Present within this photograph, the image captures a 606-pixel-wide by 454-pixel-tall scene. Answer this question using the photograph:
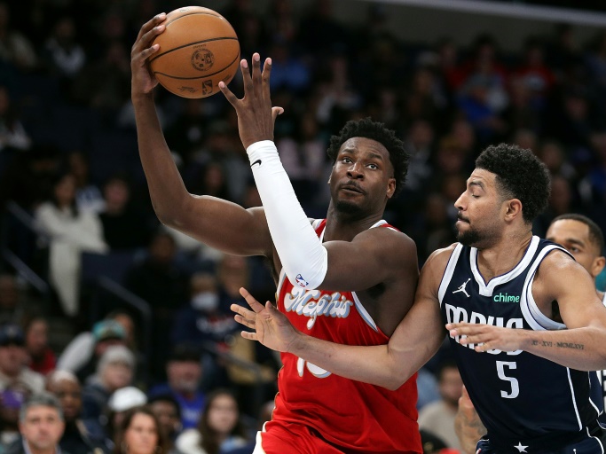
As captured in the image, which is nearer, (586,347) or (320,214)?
(586,347)

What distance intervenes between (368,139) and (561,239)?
2.58 meters

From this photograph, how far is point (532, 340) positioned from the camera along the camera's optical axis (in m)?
7.31

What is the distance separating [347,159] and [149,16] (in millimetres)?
18219

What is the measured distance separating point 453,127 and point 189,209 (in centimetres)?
1923

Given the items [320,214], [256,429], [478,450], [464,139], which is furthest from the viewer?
[464,139]

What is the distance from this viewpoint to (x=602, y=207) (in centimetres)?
2703

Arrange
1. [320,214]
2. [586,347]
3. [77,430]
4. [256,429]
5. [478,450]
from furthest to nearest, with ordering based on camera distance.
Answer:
[320,214]
[256,429]
[77,430]
[478,450]
[586,347]

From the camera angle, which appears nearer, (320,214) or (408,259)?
(408,259)

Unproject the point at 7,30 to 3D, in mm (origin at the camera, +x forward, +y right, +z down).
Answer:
(25347, -3771, -2508)

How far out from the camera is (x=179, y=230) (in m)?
9.12

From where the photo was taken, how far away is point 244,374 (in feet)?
63.0

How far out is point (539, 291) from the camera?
8.11 m

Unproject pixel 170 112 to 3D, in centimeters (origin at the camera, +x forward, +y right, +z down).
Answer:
(2574, -171, -149)

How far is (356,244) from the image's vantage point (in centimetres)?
828

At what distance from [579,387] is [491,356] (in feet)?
1.26

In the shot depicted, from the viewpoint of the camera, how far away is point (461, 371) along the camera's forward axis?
8.73m

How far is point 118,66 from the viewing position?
83.3ft

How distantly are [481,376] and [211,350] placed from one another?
10999 mm

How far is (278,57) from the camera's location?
27671mm

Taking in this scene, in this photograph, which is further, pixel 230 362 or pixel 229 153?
pixel 229 153

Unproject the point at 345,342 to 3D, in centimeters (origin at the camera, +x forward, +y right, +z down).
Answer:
(866, 19, 50)

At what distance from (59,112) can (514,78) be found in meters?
10.0
